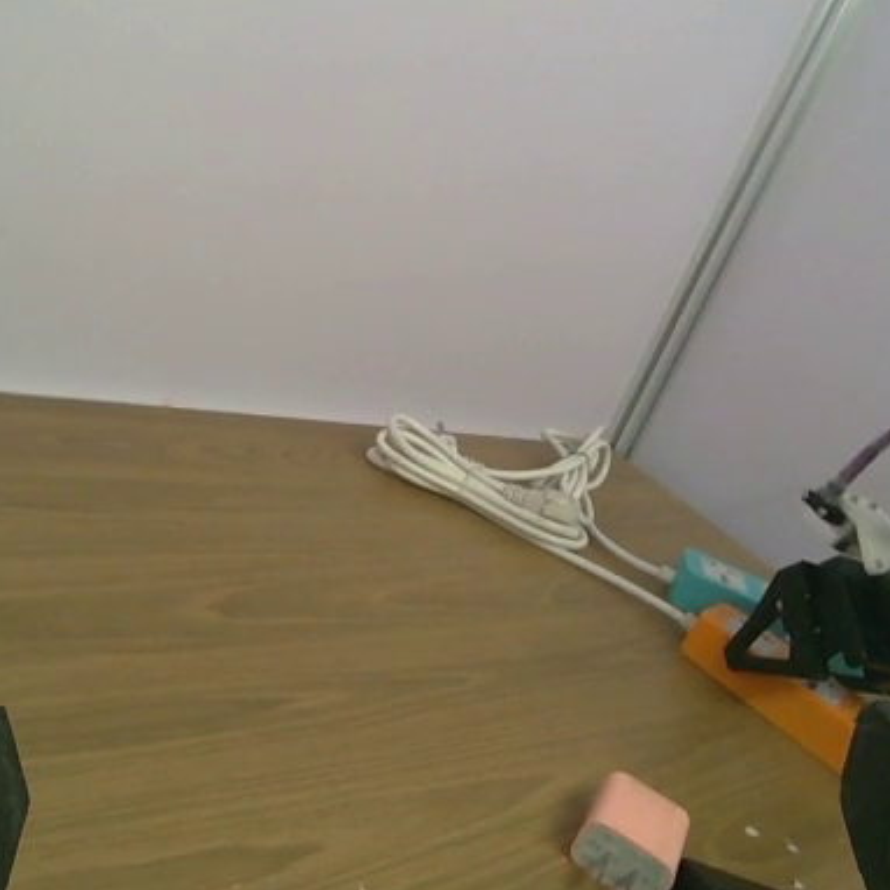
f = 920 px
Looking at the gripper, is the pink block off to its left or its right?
Right.
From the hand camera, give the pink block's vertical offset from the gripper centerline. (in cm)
24.4 cm down.
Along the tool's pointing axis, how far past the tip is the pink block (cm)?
Around 20.2 cm.
